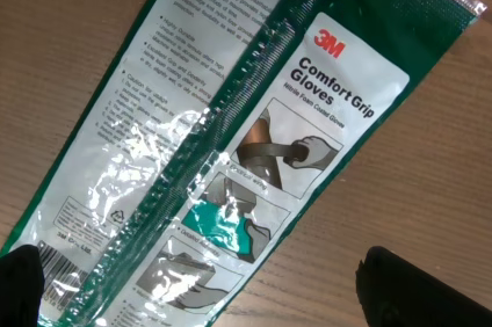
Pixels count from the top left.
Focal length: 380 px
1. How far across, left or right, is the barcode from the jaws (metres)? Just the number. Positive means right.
-0.079
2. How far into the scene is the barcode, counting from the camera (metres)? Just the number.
0.224
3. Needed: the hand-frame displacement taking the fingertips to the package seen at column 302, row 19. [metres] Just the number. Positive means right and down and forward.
[0.050, -0.043, 0.114]
